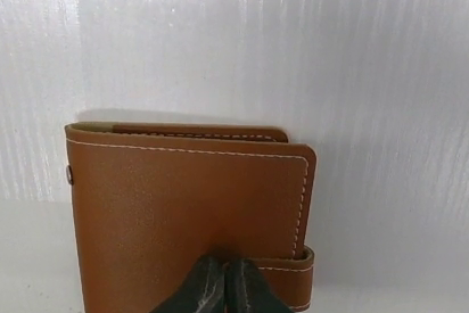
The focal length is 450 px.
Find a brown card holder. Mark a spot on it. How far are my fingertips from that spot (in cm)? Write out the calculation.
Where the fingertips would meet: pixel (226, 268), depth ≈ 14.9 cm
Brown card holder: pixel (166, 196), depth ≈ 14.0 cm
Forward = object depth - fingertip depth = 14.0 - 14.9 = -0.9 cm
Right of the fingertips ≈ -1.9 cm
Down from the fingertips ≈ -2.4 cm
Straight-line distance = sqrt(forward^2 + right^2 + down^2) = sqrt((-0.9)^2 + (-1.9)^2 + (-2.4)^2) = 3.2 cm
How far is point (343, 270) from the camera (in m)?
0.170
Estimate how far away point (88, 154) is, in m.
0.136
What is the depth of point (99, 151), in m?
0.136
